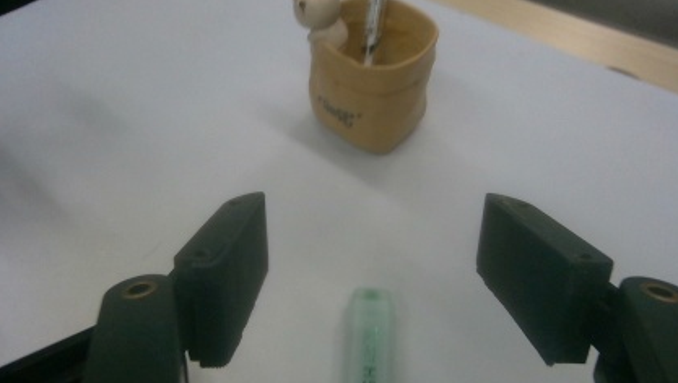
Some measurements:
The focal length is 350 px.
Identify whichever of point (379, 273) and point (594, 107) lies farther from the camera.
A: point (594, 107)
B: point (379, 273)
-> A
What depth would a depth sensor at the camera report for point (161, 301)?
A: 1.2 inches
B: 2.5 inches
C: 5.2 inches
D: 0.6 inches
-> B
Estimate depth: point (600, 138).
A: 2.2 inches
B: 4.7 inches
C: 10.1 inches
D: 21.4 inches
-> C
